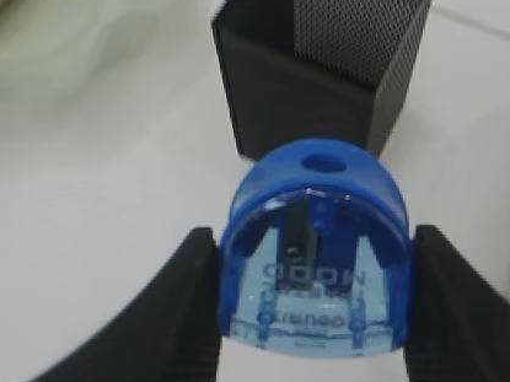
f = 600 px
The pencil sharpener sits 10.9 cm from the camera.
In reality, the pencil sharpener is 3.4 cm wide.
